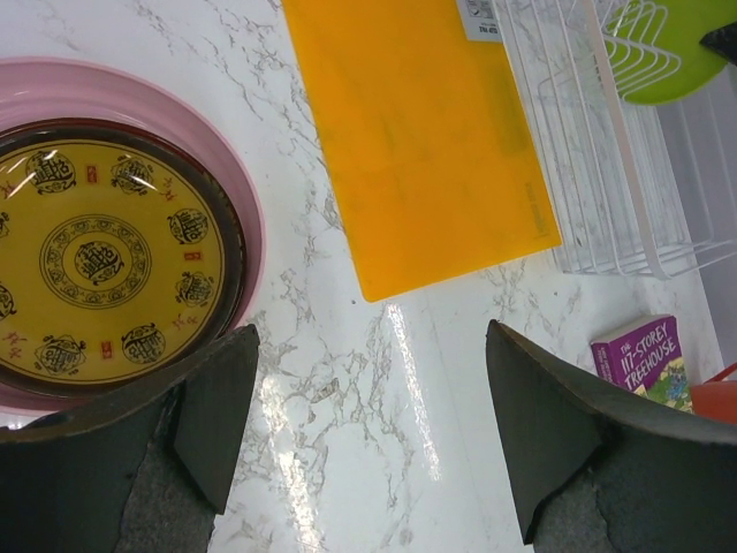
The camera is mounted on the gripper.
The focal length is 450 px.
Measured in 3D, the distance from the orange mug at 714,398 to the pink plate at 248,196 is 597 mm.
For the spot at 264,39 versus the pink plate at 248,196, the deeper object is the spot at 264,39.
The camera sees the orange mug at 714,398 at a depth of 551 mm.
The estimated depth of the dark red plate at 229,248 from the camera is 291 mm.
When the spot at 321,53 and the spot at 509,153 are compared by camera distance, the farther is the spot at 509,153.
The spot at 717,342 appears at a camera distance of 680 mm.
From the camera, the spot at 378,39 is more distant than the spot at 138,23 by 99 mm.
